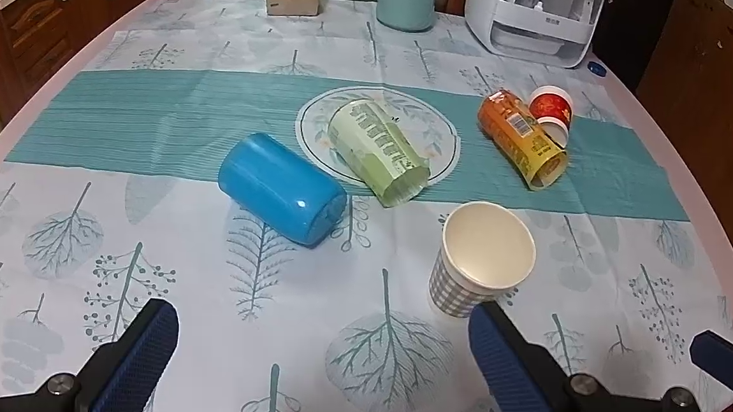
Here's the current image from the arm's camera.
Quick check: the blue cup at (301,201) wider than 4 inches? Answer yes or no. no
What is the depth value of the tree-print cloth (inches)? 12.7
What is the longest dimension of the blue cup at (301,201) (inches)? 5.5
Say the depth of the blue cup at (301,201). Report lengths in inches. 15.6
